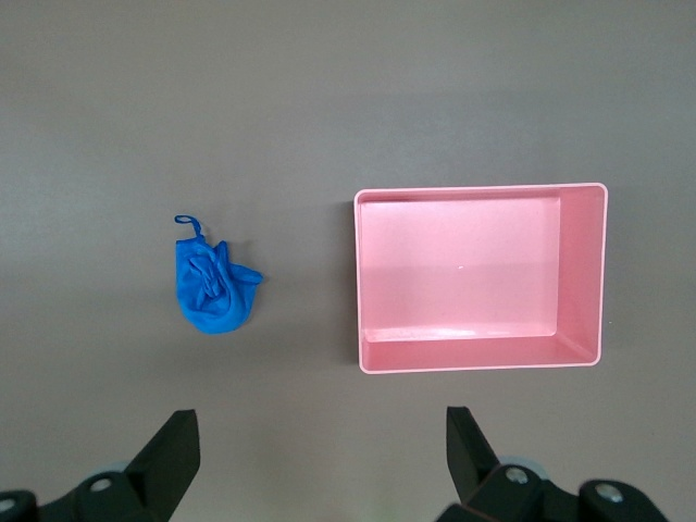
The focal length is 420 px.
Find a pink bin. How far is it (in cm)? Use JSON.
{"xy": [480, 276], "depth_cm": 63.3}
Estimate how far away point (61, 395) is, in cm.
66.3
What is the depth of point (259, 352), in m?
0.654
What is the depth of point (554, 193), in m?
0.611
